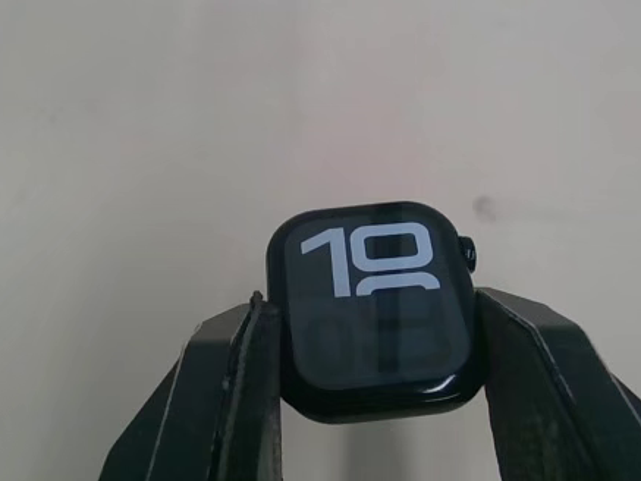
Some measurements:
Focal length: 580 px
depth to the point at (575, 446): 6.1 cm
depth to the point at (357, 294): 9.5 cm
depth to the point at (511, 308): 8.7 cm
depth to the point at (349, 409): 8.9 cm
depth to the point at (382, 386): 8.8 cm
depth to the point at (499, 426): 8.7 cm
